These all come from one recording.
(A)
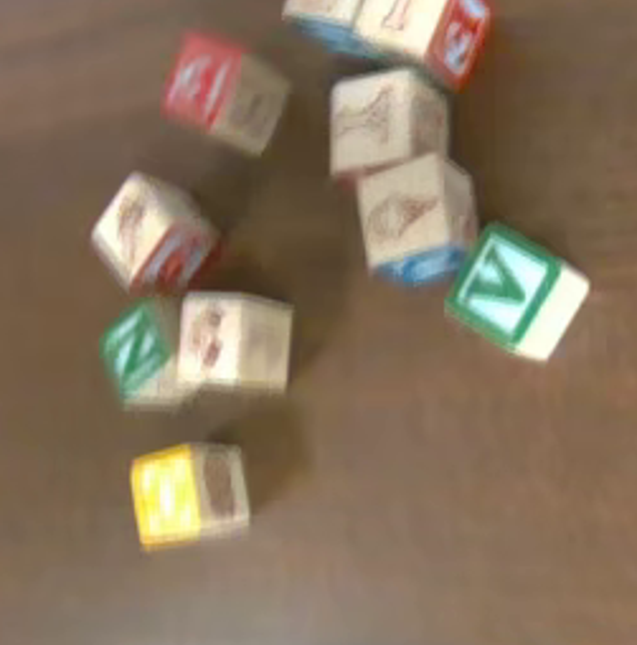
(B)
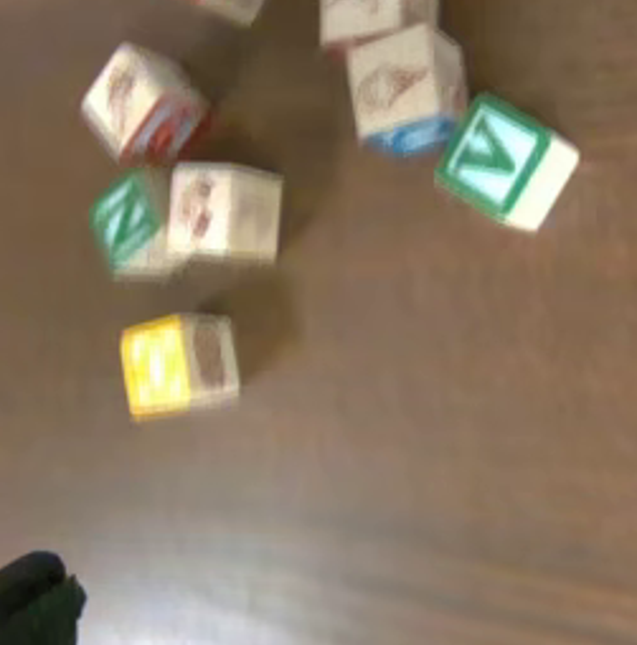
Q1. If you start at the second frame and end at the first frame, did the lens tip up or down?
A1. up

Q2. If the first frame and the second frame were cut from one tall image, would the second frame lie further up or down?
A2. down

